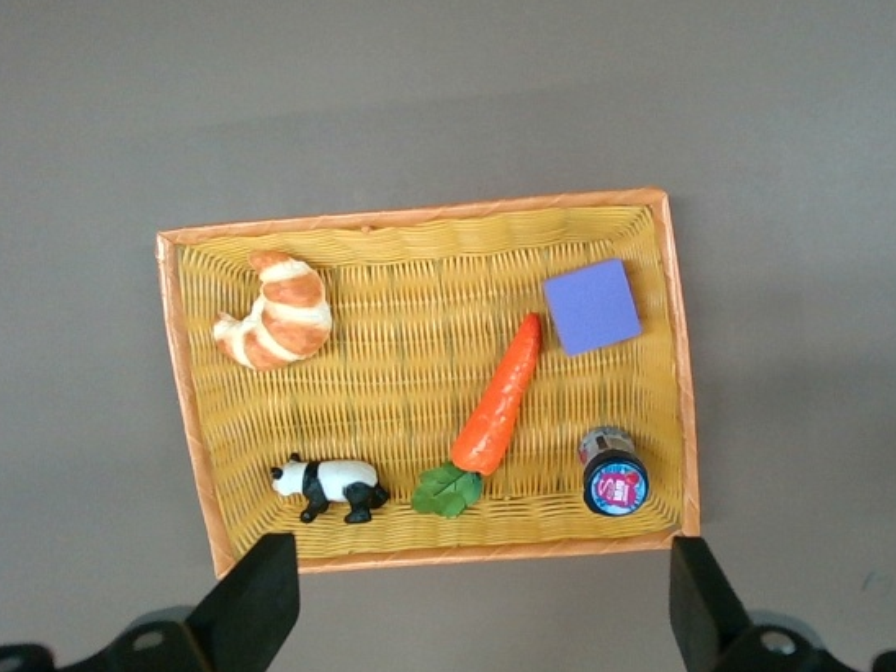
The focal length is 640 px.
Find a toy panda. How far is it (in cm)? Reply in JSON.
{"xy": [331, 481], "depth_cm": 53.5}
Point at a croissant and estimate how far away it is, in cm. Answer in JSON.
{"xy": [286, 326], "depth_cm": 50.2}
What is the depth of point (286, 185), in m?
0.542
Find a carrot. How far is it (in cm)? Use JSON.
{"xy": [479, 448], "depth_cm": 52.0}
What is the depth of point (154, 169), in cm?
54.1
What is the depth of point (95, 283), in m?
0.552
